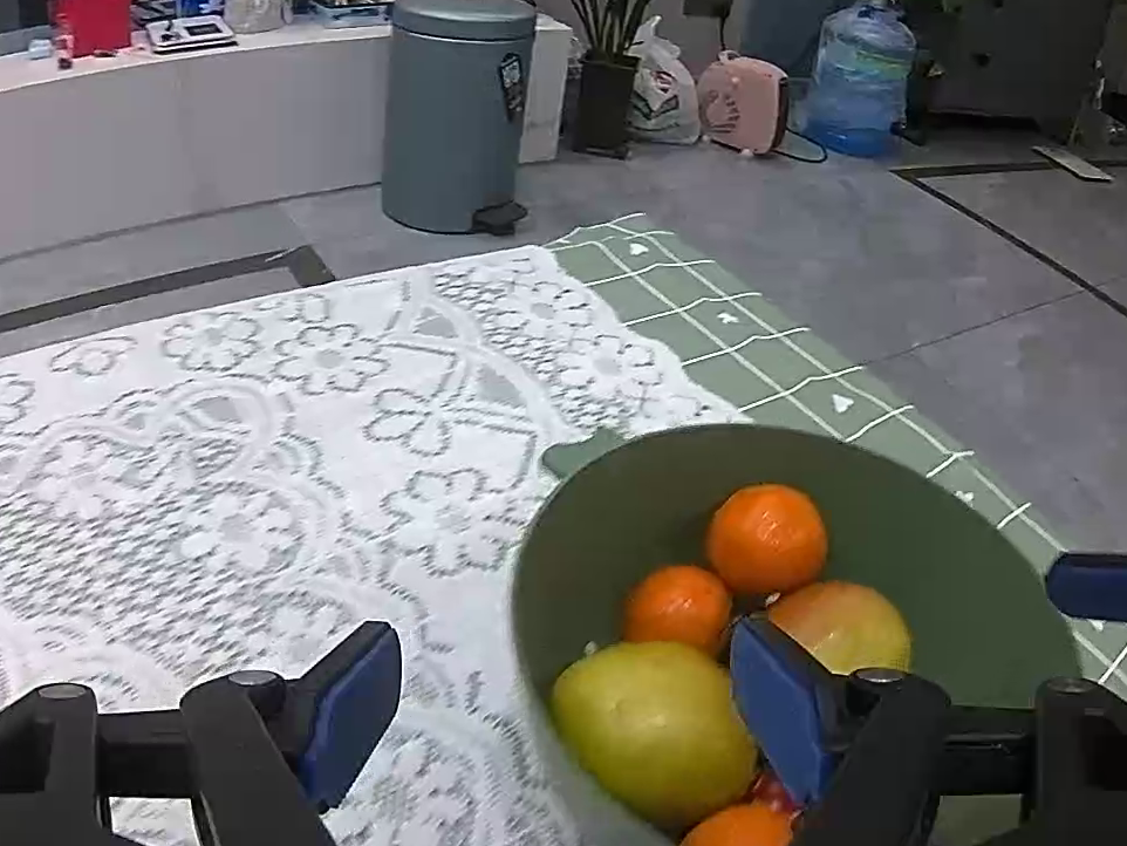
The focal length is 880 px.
Report the vector from the camera to the small round orange tangerine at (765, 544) as three numbers in mm, with axes x right, y down, z forward.
73, 42, 313

